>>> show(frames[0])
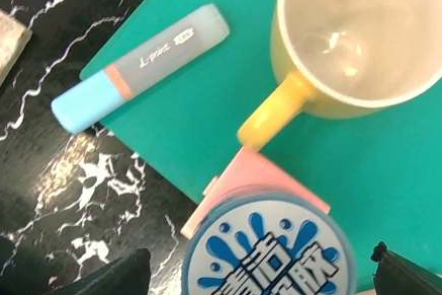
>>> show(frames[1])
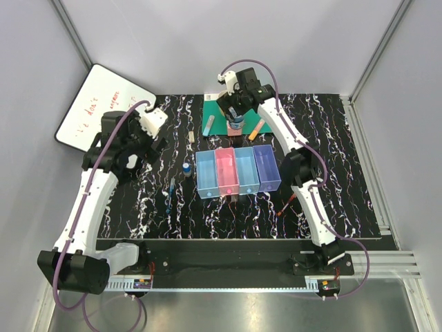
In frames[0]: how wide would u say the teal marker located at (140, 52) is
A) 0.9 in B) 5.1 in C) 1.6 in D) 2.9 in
A)

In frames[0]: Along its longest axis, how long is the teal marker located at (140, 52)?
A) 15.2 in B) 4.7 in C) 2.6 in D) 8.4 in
B)

